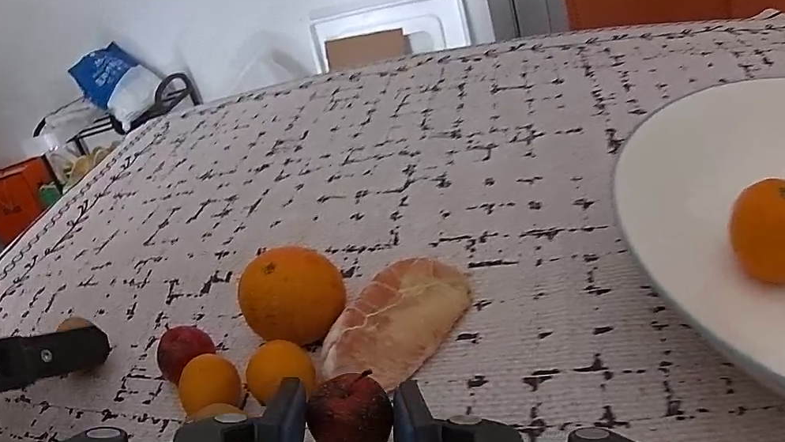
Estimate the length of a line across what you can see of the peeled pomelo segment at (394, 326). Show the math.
True size ≈ 3.4 cm
Opposite edges: (359, 293), (428, 357)
Size in the image = sqrt((428 - 359)^2 + (357 - 293)^2) = 94 px
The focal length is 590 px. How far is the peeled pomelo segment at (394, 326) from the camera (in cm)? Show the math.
Depth = focal length * true size / size in the image = 590 * 3.4 / 94 = 21.3 cm
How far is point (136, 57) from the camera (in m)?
1.889
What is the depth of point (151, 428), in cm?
21.6
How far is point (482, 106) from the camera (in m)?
0.363
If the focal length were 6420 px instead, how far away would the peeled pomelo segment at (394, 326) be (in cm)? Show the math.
Depth = focal length * true size / size in the image = 6420 * 3.4 / 94 = 232.2 cm
